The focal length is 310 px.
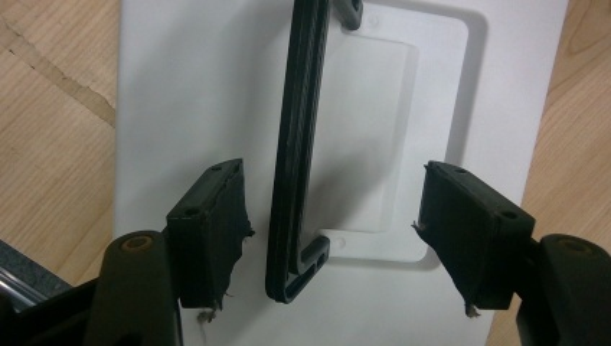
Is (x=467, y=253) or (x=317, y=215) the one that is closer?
(x=467, y=253)

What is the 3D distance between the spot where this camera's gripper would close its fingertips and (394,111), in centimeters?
4.8

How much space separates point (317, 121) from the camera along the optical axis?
131mm

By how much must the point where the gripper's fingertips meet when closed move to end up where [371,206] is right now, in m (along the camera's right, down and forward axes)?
(0.019, 0.009, 0.027)

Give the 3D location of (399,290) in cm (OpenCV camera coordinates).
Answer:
(4.5, 5.5, 14.4)

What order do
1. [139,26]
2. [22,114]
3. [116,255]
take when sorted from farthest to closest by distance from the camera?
[22,114]
[139,26]
[116,255]

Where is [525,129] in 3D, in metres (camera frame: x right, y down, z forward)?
(0.098, -0.019, 0.137)

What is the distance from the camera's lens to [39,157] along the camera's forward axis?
14.7 centimetres

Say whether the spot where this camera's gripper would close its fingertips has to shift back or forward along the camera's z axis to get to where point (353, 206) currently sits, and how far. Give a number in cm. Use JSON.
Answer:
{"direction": "forward", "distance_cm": 2.6}

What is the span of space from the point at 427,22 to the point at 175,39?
10.3 centimetres

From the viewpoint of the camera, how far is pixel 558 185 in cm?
16.8

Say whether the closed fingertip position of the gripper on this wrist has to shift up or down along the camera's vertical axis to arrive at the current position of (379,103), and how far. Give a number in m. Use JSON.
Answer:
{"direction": "up", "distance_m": 0.036}

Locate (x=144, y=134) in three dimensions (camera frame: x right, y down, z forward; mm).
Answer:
(-65, -15, 127)

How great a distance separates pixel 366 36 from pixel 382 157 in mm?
51

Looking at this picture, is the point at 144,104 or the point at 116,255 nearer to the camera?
the point at 116,255

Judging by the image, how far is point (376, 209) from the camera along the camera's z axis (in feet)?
0.458

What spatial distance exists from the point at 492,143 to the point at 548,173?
0.058 meters

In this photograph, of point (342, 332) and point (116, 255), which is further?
point (342, 332)

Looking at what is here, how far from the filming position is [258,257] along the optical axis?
5.35 inches

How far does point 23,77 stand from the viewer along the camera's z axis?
14.1cm

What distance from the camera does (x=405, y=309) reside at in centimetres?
14.6

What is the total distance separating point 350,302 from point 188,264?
0.096m

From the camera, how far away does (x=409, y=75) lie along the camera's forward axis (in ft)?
0.434

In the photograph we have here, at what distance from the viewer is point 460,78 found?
13.5 centimetres

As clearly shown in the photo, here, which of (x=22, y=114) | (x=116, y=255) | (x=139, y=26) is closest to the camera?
(x=116, y=255)

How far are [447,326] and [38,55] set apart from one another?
227 millimetres

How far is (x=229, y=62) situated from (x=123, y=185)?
0.067m
